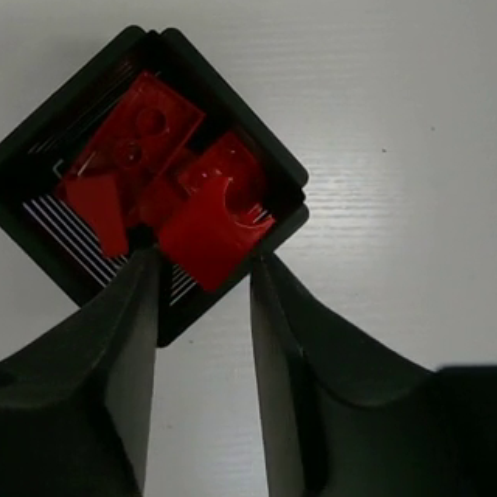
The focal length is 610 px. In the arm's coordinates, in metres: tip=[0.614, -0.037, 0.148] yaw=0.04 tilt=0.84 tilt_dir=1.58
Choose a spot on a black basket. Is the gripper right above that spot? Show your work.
Black basket: pixel (25, 165)
Where the gripper would land: (197, 230)
Offset right in the image ≈ -0.061 m
Offset up in the image ≈ 0.023 m
Image right, in the arm's axes = (cos(yaw), sin(yaw)) = (cos(0.04), sin(0.04)) = (0.999, 0.040)
Image up, in the arm's axes = (-sin(yaw), cos(yaw)) = (-0.040, 0.999)
Move = offset right × image right + offset up × image up = -0.061 × (0.999, 0.040) + 0.023 × (-0.040, 0.999) = (-0.062, 0.021) m
Goal = tip + move = (0.614, -0.037) + (-0.062, 0.021) = (0.552, -0.016) m
Length of the move = √((-0.062)² + 0.021²) = 0.065 m
Lined up (within 0.02 m)? 0.065 ≥ 0.02, so no
